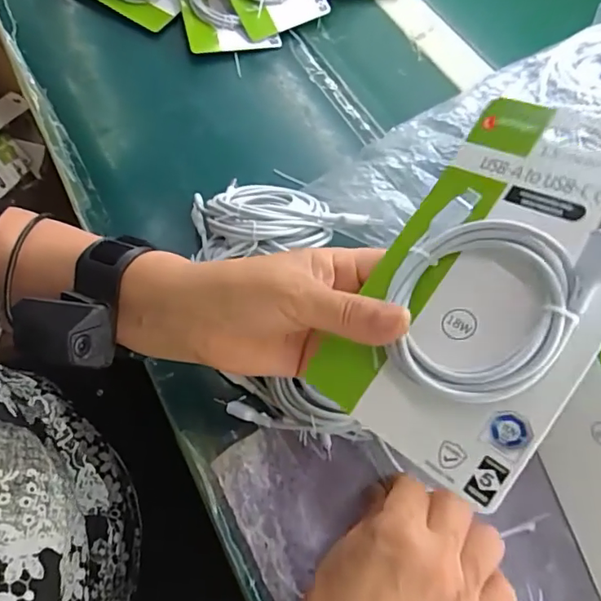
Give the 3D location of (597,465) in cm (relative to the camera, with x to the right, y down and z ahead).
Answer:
(18.5, 10.3, 36.4)

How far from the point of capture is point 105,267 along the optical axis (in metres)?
0.28

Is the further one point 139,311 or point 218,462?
point 218,462

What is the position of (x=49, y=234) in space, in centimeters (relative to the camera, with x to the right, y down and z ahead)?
(-16.6, -4.3, 31.4)

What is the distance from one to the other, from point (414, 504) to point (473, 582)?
0.148 feet

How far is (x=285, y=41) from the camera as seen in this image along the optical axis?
0.54 metres

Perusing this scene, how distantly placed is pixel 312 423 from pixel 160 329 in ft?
0.41

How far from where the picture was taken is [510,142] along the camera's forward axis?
26.8 centimetres

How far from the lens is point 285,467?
0.38 metres

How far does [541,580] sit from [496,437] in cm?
20.3

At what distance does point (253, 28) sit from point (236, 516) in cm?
47.7

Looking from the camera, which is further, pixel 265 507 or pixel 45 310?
pixel 265 507

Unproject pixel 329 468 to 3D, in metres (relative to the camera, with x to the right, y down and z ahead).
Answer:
(0.016, 0.118, 0.379)

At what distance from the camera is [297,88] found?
53.4 cm

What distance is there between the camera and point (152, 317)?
0.28 metres

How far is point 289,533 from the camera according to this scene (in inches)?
14.13

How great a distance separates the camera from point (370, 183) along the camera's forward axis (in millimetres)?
380

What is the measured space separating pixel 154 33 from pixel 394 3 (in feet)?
0.91

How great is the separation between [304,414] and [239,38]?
41.1 centimetres

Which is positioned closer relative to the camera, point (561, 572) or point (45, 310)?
point (45, 310)

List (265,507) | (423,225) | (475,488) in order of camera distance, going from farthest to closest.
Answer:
(265,507) → (423,225) → (475,488)

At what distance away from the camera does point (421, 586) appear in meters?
0.28

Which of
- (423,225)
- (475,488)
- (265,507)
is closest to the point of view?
(475,488)
